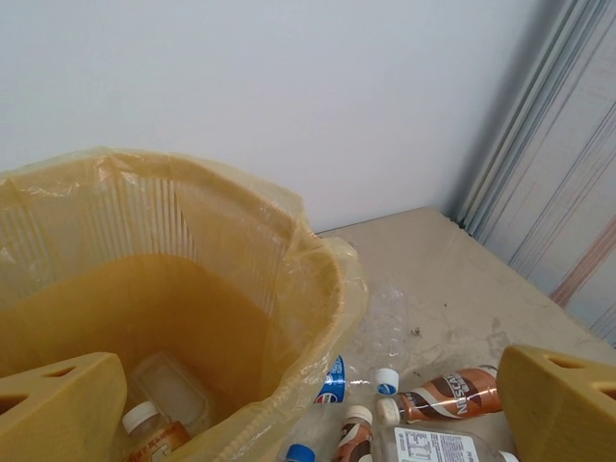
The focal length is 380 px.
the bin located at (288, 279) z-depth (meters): 0.270
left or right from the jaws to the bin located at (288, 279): left
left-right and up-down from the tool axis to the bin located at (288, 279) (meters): left: 0.013, then down: 0.079
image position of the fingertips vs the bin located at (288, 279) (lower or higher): lower
